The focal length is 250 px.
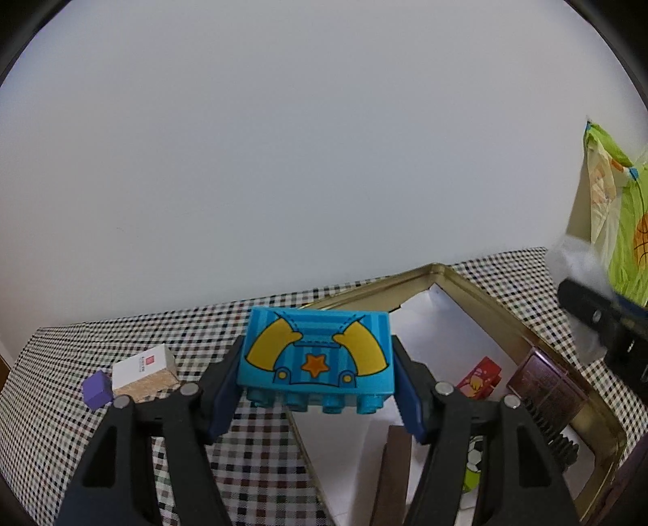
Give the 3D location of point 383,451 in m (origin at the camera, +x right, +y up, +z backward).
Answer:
(0.044, -0.120, -0.132)

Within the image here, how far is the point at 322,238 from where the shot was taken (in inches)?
11.21

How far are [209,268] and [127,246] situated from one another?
12.7 centimetres

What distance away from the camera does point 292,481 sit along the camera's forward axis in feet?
0.406

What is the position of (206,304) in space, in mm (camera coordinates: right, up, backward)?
(-155, -41, -316)

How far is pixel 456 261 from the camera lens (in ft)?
1.064

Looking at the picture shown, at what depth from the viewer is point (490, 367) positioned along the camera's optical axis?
13.6cm

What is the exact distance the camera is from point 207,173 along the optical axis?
0.228m

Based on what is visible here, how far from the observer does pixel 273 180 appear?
0.242 meters

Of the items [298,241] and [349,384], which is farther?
[298,241]

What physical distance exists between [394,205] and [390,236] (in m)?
0.040

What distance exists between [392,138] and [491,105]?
0.161m

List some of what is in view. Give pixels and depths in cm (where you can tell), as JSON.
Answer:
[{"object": "blue toy brick", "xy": [318, 356], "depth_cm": 9.0}, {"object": "gold tin tray", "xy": [497, 315], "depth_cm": 17.5}, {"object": "checked tablecloth", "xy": [250, 465], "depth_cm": 13.5}, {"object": "small purple cube", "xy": [96, 388]}, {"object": "black comb", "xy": [555, 433]}, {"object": "red block", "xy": [480, 374], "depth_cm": 13.5}]

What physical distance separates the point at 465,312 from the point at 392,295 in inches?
3.17

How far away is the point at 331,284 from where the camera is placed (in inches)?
12.60

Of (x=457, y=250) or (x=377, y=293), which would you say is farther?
(x=457, y=250)

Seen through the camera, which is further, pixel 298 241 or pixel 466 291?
pixel 298 241

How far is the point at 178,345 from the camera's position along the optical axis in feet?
0.806
